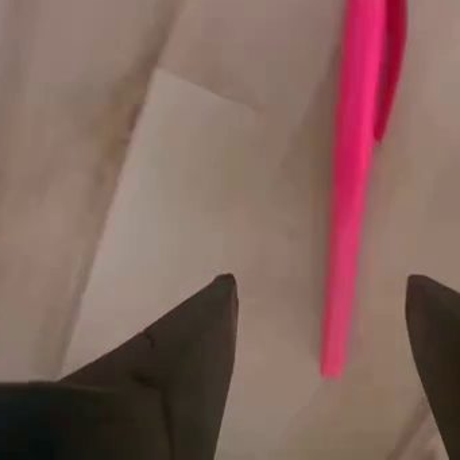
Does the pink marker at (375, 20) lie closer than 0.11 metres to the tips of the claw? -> yes
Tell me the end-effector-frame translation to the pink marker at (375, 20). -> 0.015 metres to the right, then 0.065 metres up, then 0.035 metres forward
